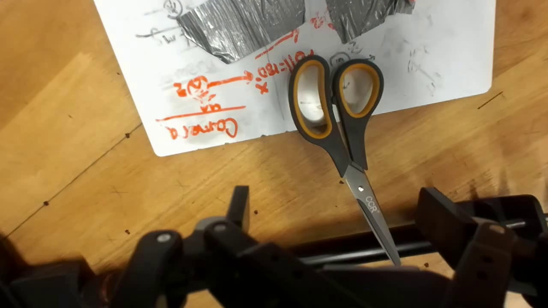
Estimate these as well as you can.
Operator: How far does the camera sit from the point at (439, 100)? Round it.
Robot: It's roughly 26 centimeters from the lens.
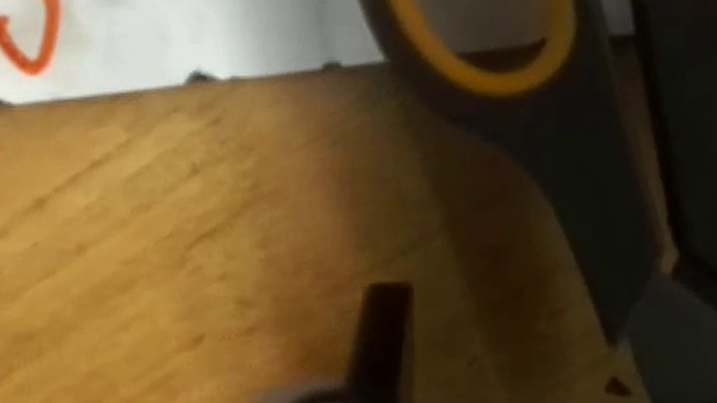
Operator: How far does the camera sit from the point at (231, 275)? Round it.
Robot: It's roughly 18 centimeters from the lens.
